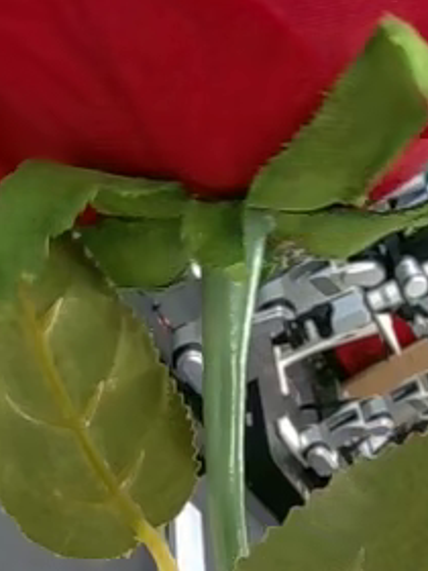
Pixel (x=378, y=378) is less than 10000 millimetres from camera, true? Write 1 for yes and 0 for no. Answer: 1
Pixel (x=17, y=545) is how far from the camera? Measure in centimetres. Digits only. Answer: 193.1
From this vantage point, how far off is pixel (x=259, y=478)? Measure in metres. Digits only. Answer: 3.728
